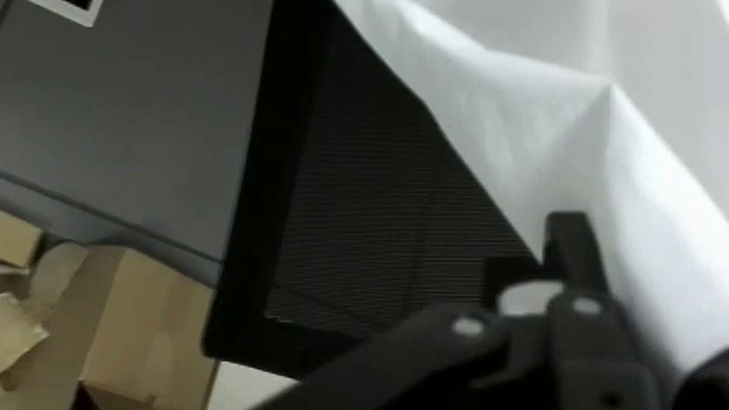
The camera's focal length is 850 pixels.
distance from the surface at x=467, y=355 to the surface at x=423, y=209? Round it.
63 centimetres
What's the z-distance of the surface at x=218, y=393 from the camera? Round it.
152 centimetres
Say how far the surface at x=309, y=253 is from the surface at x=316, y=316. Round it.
6 centimetres
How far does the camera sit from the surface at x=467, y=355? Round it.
11 centimetres
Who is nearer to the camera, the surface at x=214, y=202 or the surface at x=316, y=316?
the surface at x=316, y=316
